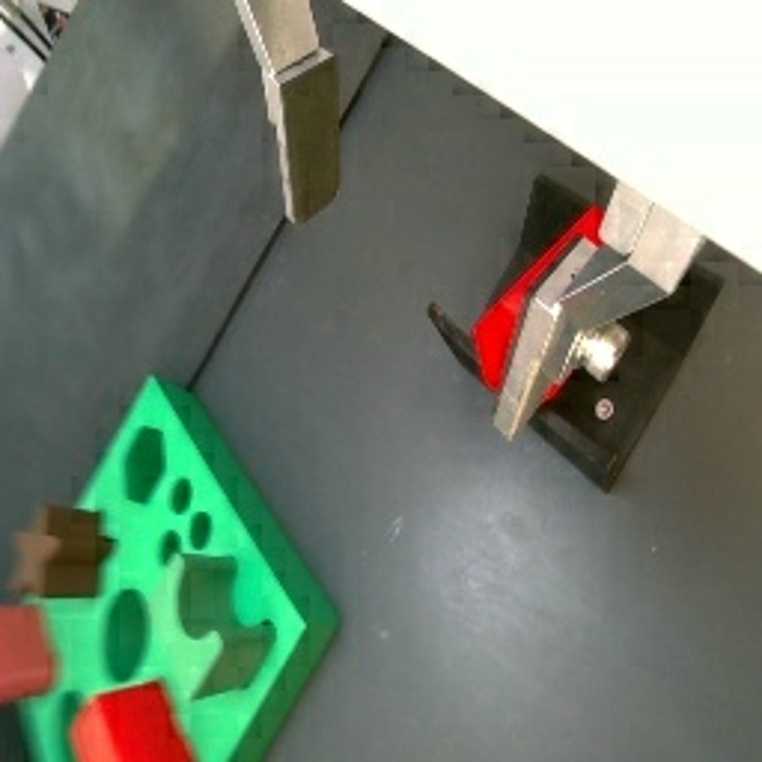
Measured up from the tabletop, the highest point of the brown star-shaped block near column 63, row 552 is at 100mm.
